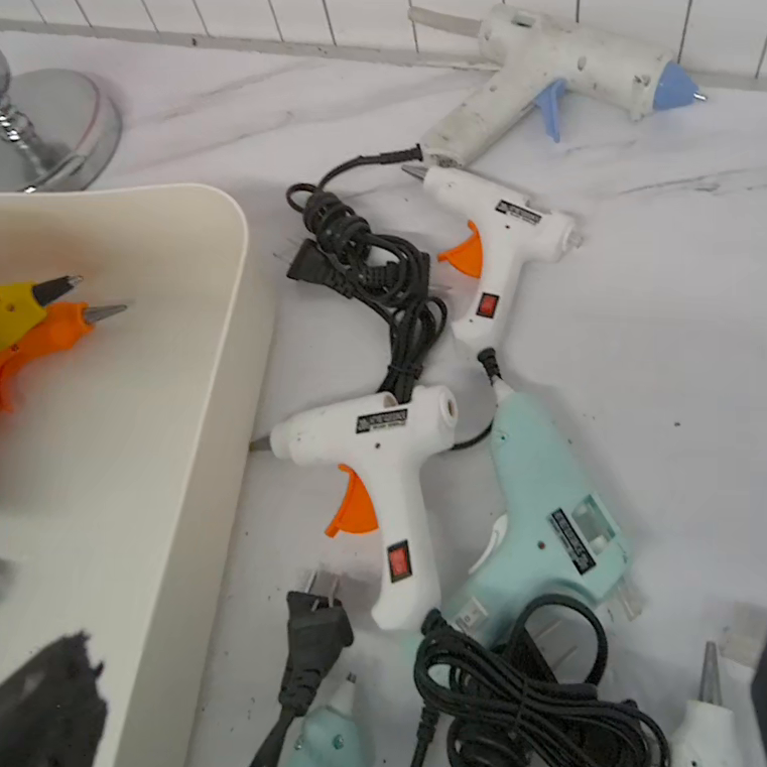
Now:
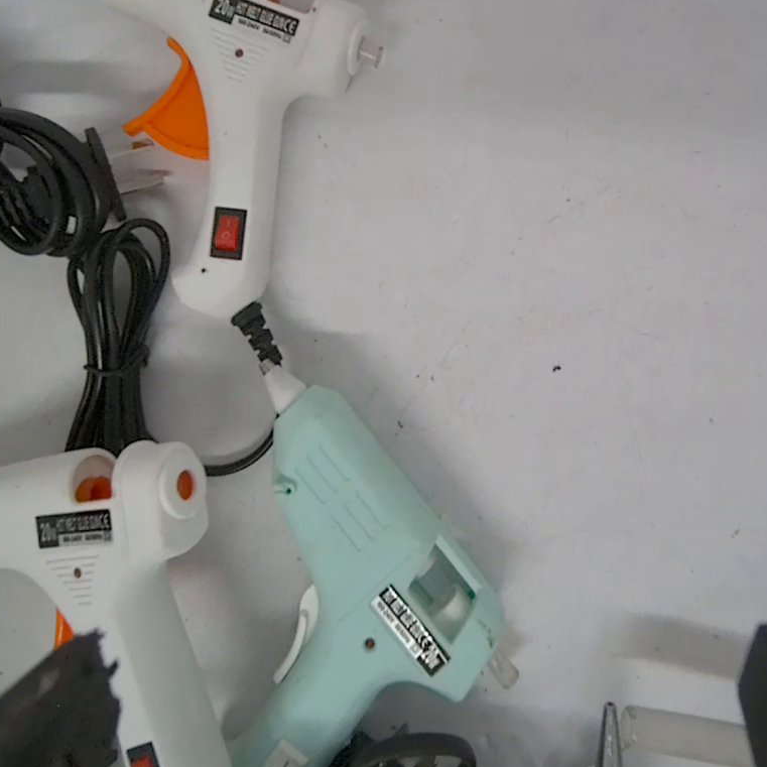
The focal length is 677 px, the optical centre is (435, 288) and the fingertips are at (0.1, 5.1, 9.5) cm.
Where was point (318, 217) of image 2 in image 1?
[533, 323]
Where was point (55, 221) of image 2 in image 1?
[398, 284]
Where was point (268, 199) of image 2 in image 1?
[510, 299]
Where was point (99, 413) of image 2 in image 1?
[392, 386]
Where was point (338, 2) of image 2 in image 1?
[562, 214]
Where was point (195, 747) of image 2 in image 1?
[428, 561]
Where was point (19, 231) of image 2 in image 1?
[375, 290]
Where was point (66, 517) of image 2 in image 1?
[377, 415]
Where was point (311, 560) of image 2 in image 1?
[509, 489]
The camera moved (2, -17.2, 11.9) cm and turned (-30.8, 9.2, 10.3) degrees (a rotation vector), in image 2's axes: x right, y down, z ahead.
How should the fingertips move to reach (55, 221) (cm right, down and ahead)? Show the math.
Match in image 1: (398, 284)
Lens distortion: small
Without the rotation = (398, 284) rotated by (30.8, -9.2, -10.3) degrees = (231, -105)
Parallax in y = -105 - 221 = -326 px
Pixels from centre = -105 - 288 = -393 px
Depth = (focal length * move down - pixels from centre * move ahead) / parallax = (677 * (-17.2) - (-393) * 11.9) / (-326) = (-11644.4 - (-4676.7)) / (-326) = -6967.7 / (-326) = 21.4 cm
Right of the camera = (x - centre x) * depth / focal length = (55 - 435) * 21.4 / 677 = -12.0 cm
Down from the camera = (y - centre y) * depth / focal length = (221 - 288) * 21.4 / 677 = -2.1 cm
Offset = (right, down, depth) - fingertips = (-12.0, -2.1, 21.4) - (0.1, 5.1, 9.5) = (-12.1, -7.2, 11.9) cm
Between the fingers? no
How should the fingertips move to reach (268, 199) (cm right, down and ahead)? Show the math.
Match in image 1: (510, 299)
Lens distortion: small
Without the rotation = (510, 299) rotated by (30.8, -9.2, -10.3) degrees = (366, -104)
Parallax in y = -104 - 199 = -303 px
Pixels from centre = -104 - 288 = -392 px
Depth = (focal length * move down - pixels from centre * move ahead) / parallax = (677 * (-17.2) - (-392) * 11.9) / (-303) = (-11644.4 - (-4664.8)) / (-303) = -6979.6 / (-303) = 23.0 cm
Right of the camera ~ -5.6 cm
Down from the camera ~ -2.8 cm
Offset = (right, down, depth) - fingertips = (-5.6, -2.8, 23.0) - (0.1, 5.1, 9.5) = (-5.7, -7.9, 13.5) cm
Between the fingers? no
